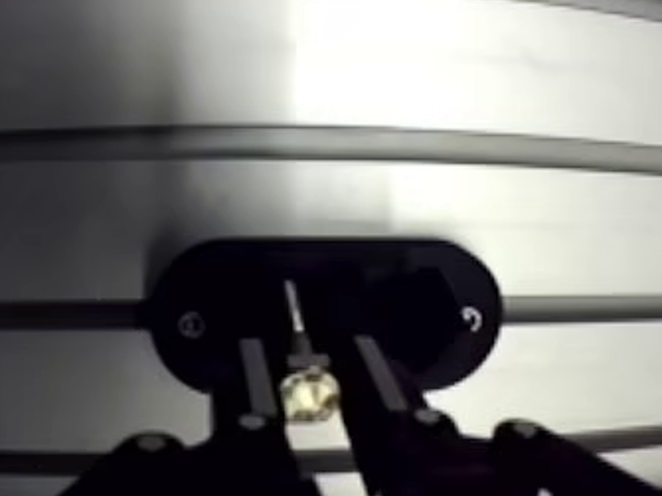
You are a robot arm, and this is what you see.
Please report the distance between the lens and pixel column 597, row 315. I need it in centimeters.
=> 25.0cm.
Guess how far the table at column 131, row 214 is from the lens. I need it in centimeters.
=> 20.6cm.
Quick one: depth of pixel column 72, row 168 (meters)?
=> 0.200m.
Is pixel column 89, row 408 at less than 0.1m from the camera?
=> No.
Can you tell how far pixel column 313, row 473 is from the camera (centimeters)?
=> 23.9cm.
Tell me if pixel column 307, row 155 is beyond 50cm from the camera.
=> No.
